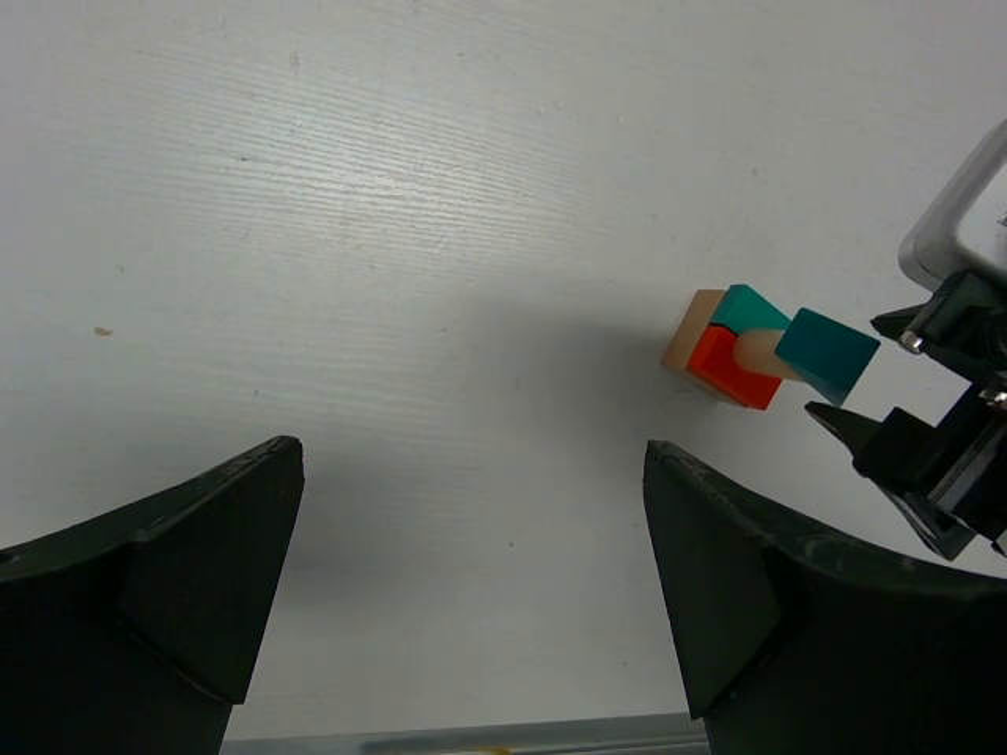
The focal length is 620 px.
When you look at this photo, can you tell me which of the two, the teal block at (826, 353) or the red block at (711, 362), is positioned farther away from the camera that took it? the red block
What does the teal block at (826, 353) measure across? 1.4 inches
